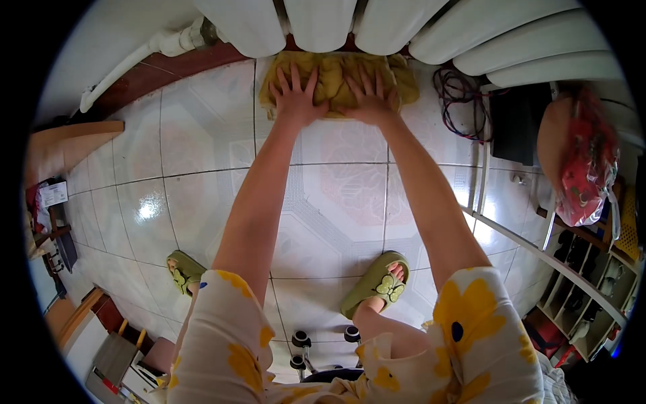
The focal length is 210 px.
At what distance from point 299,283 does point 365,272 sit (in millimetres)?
185

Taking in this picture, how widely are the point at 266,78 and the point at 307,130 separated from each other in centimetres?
15.6

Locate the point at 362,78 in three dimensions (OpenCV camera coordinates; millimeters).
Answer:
(55, -269, 393)

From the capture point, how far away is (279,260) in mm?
510

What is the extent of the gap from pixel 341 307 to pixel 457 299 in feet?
1.502

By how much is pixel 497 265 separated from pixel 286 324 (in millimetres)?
837

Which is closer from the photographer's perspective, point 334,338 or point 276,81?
point 276,81

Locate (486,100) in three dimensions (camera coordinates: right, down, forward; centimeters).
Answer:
(39.8, -27.1, 40.0)

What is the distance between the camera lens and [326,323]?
597mm

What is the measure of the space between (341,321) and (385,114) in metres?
0.612

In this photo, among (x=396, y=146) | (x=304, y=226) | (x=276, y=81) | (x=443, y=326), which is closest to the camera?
(x=443, y=326)

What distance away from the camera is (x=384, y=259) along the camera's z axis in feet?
1.694

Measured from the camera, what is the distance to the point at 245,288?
169 mm

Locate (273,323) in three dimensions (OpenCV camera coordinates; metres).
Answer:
(-0.212, 0.400, 0.578)

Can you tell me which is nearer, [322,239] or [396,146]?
[396,146]

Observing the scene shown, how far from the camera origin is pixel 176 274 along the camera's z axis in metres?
0.429

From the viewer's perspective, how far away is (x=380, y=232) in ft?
1.677

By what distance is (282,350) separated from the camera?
0.638 m

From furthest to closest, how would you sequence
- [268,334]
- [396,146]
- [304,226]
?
[304,226]
[396,146]
[268,334]

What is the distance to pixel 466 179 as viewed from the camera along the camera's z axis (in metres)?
0.507

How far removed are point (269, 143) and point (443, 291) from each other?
30.5cm

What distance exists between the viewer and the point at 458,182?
1.655 feet
